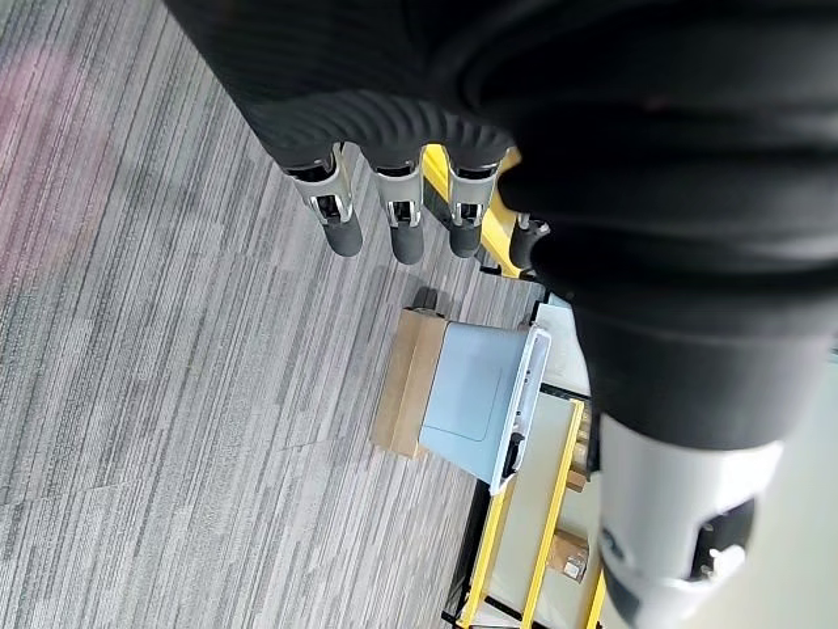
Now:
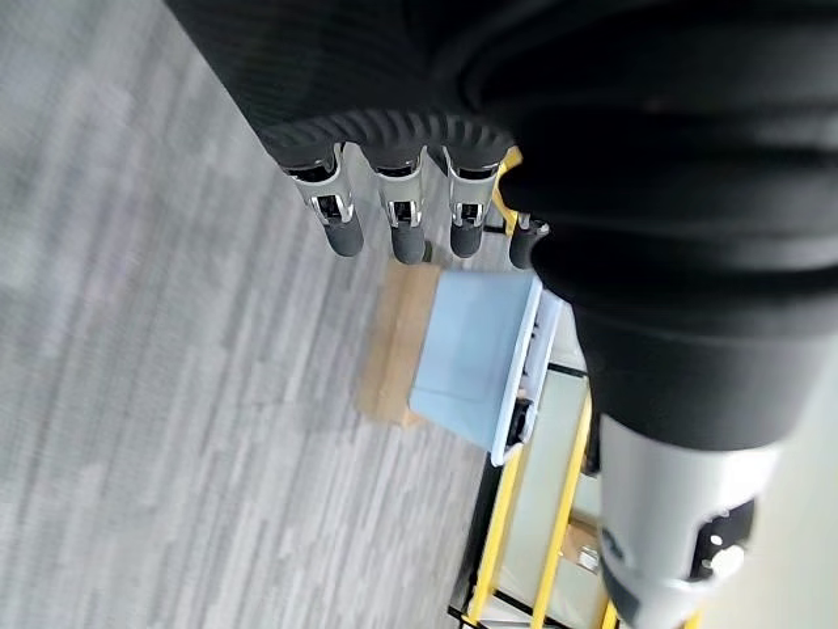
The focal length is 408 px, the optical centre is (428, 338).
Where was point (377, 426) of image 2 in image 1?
[388, 454]
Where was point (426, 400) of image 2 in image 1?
[433, 436]
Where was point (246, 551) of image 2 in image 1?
[284, 567]
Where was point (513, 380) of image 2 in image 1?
[509, 422]
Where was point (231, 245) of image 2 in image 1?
[286, 324]
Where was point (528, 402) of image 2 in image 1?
[520, 437]
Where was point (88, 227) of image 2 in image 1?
[194, 329]
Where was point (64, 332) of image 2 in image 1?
[173, 407]
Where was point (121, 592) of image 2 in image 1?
[195, 606]
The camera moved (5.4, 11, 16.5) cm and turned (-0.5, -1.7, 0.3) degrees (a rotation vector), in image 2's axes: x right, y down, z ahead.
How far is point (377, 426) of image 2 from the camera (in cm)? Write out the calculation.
Same point in image 1: (388, 454)
Lens distortion: small
Without the rotation = (388, 454) rotated by (0.5, 1.7, -0.3) degrees = (401, 450)
Disparity in x = 401 - 377 = 24 px
Pixels from centre = 401 - 428 = -27 px
Depth = (focal length * move right - pixels from centre * move ahead) / disparity = (408 * 5.4 - (-27) * 16.5) / 24 = (2203.2 - (-445.5)) / 24 = 2648.7 / 24 = 110.4 cm
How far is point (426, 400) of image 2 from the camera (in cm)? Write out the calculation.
Same point in image 1: (433, 436)
Lens distortion: small
Without the rotation = (433, 436) rotated by (0.5, 1.7, -0.3) degrees = (446, 432)
Disparity in y = 432 - 400 = 32 px
Pixels from centre = 432 - 338 = 94 px
Depth = (focal length * move down - pixels from centre * move ahead) / disparity = (408 * 11 - 94 * 16.5) / 32 = (4488 - 1551) / 32 = 2937 / 32 = 91.8 cm
